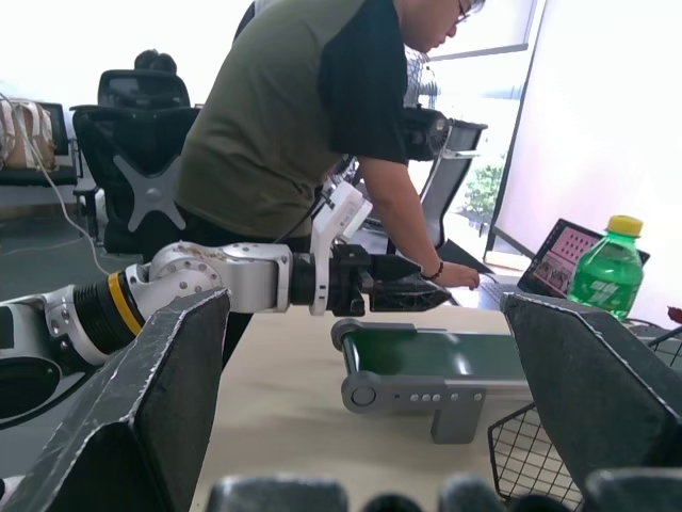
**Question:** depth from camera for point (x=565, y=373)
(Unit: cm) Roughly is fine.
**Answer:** 8 centimetres, roughly.

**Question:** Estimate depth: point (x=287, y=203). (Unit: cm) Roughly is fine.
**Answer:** Maybe 89 centimetres.

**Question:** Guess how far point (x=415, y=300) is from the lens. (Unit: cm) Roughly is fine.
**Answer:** The depth is 37 centimetres.

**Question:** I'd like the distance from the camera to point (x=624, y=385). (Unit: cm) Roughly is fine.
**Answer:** About 6 centimetres from the camera.

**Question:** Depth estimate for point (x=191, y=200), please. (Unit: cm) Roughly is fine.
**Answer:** Point (x=191, y=200) sits about 90 centimetres away.

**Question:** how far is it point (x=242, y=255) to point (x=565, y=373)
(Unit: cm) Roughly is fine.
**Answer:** Roughly 29 centimetres in a straight line.

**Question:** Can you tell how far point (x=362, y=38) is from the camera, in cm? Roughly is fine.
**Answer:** Its depth is about 78 centimetres.

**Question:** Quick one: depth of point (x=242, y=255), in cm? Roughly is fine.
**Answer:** Estimated at 35 centimetres.

